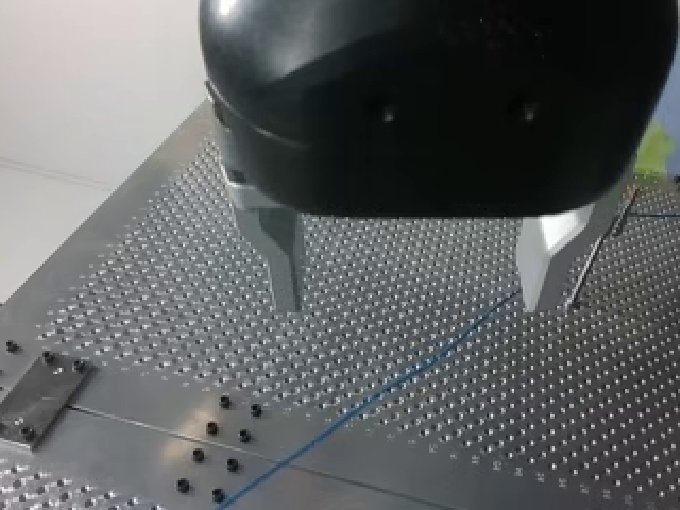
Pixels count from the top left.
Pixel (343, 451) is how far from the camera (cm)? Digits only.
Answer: 57.7
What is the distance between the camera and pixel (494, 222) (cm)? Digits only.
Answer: 89.4
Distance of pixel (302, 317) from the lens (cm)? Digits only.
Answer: 70.6
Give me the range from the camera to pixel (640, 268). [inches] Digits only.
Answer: 33.4
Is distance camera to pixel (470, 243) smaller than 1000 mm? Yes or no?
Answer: Yes.
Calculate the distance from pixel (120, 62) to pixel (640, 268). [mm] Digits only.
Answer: 1407
